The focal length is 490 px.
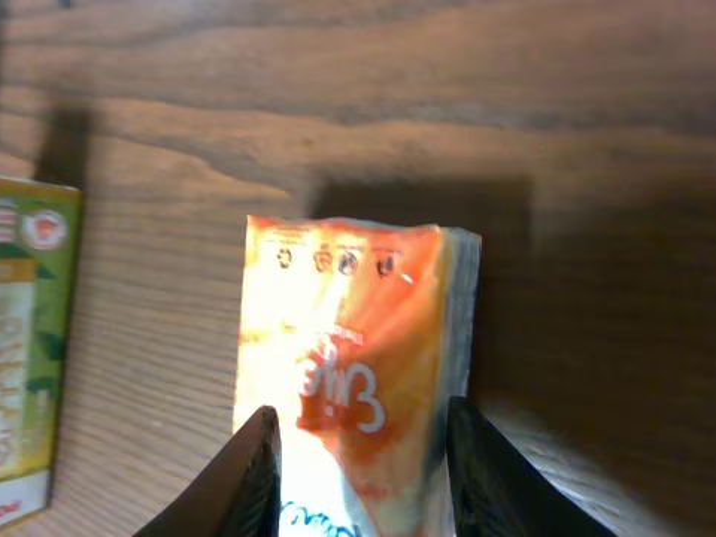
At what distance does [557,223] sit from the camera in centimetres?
10.3

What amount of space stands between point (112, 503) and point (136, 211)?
4.14 inches

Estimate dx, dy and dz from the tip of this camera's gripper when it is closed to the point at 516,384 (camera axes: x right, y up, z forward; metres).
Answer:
(0.036, 0.009, 0.012)

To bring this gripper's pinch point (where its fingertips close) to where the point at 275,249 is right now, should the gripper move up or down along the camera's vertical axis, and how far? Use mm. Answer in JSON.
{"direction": "up", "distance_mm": 38}

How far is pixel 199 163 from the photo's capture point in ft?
0.498

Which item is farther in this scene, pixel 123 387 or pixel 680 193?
pixel 123 387

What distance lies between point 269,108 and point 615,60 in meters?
0.088

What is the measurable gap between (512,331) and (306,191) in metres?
0.065

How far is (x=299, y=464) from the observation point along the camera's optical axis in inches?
3.57

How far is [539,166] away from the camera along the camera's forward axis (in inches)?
4.13

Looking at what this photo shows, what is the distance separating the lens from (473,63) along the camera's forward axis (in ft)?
0.367

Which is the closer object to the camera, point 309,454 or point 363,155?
point 309,454

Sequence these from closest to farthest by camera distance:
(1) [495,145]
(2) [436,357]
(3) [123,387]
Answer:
(2) [436,357] < (1) [495,145] < (3) [123,387]

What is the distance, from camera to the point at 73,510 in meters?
0.183

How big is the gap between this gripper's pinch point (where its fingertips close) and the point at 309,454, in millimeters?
9

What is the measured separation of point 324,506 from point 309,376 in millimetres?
24

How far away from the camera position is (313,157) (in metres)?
0.132

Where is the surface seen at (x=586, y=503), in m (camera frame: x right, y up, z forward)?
(0.047, -0.049, 0.100)

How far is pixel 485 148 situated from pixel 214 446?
0.383 feet

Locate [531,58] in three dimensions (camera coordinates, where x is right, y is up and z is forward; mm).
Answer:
(38, 46, 106)

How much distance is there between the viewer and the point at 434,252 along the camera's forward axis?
3.36 inches

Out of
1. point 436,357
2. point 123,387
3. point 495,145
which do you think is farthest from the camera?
point 123,387

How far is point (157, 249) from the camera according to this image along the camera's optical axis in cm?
16.1

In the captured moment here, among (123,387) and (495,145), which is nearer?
(495,145)

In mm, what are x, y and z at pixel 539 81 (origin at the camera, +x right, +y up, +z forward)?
(39, 41, 105)

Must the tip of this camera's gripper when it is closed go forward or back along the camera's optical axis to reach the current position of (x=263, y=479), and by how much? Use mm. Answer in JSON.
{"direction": "back", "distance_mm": 22}
